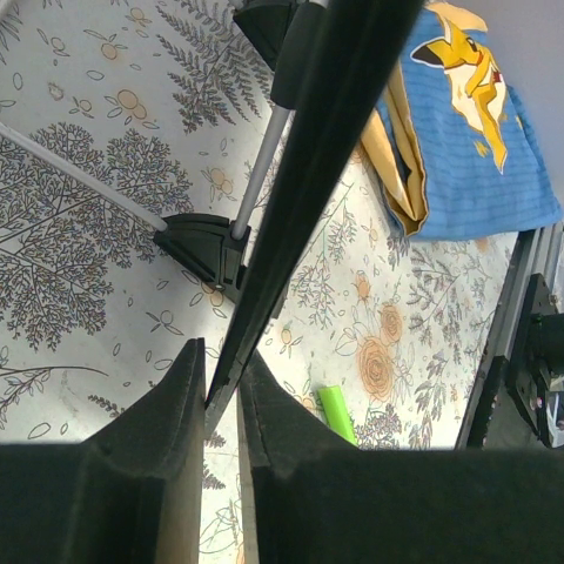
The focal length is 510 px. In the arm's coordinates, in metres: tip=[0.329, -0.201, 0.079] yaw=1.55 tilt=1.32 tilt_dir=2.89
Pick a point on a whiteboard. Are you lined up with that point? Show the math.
Whiteboard: pixel (323, 129)
Going straight down, the gripper lands at: (104, 382)
Offset right in the picture: about -0.061 m, after correcting for the viewing angle (in raw pixels, the point is right of the landing spot)
Offset up in the picture: about -0.003 m
Picture right, in the arm's axes = (cos(yaw), sin(yaw)) = (cos(1.55), sin(1.55)) = (0.021, 1.000)
Picture up, in the arm's axes = (-sin(yaw), cos(yaw)) = (-1.000, 0.021)
Move = offset right * picture right + offset up * picture up = -0.061 * (0.021, 1.000) + (-0.003) * (-1.000, 0.021) = (0.002, -0.061) m
New position = tip + move = (0.329, -0.201) + (0.002, -0.061) = (0.331, -0.262) m
Distance to move = sqrt(0.002^2 + (-0.061)^2) = 0.061 m
Lined up (within 0.02 m)? 0.061 >= 0.02, so no
